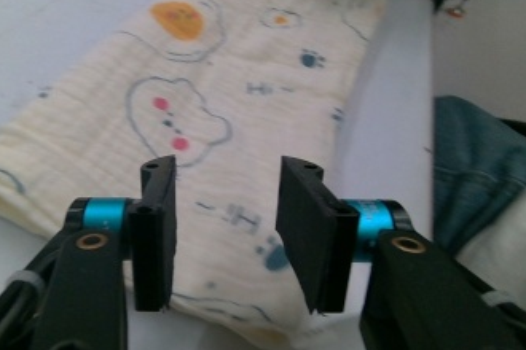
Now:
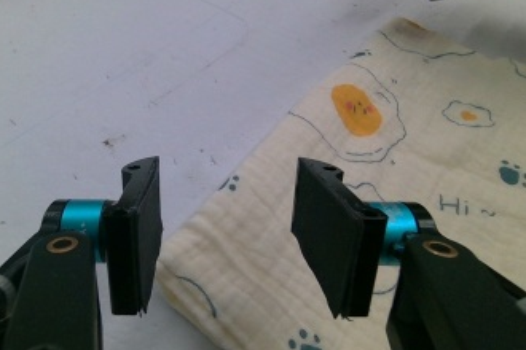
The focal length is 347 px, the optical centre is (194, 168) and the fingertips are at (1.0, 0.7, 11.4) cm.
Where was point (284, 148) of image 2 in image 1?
[110, 59]
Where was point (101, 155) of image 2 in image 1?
out of view
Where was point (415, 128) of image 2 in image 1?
[233, 33]
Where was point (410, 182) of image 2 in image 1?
[223, 76]
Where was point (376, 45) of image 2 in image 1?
out of view
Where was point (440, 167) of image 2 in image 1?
[251, 62]
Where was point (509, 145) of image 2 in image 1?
[311, 38]
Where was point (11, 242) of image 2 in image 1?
out of view
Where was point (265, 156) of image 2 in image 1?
[89, 67]
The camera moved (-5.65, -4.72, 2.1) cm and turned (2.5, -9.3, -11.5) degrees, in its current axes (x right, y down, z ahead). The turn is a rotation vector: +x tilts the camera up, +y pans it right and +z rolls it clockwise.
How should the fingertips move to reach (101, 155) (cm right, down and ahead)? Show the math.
Match in image 1: out of view, so can't triangulate
Estimated depth ~ 18.7 cm
Right of the camera = (x - centre x) * depth / focal length = (101 - 194) * 18.7 / 347 = -5.0 cm
Down from the camera = (y - centre y) * depth / focal length = (155 - 168) * 18.7 / 347 = -0.7 cm
Offset = (right, down, depth) - fingertips = (-5.0, -0.7, 18.7) - (1.0, 0.7, 11.4) = (-6.0, -1.4, 7.3) cm
Between the fingers? no
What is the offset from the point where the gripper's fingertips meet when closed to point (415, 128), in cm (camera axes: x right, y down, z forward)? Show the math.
Match in image 1: (233, 33)
Lens distortion: small
Corrected for the turn = (233, 33) rotated by (-2.5, 9.3, 11.5) degrees = (316, 62)
Shift in x = 316 - 415 = -99 px
Pixels from centre = 316 - 194 = 122 px
Depth = (focal length * move right - pixels from centre * move ahead) / shift = (347 * (-5.65) - 122 * 2.1) / (-99) = (-1960.55 - 256.2) / (-99) = -2216.75 / (-99) = 22.4 cm
Right of the camera ~ 14.4 cm
Down from the camera ~ -2.7 cm
Offset = (right, down, depth) - fingertips = (14.4, -2.7, 22.4) - (1.0, 0.7, 11.4) = (13.4, -3.4, 11.0) cm
Between the fingers? no
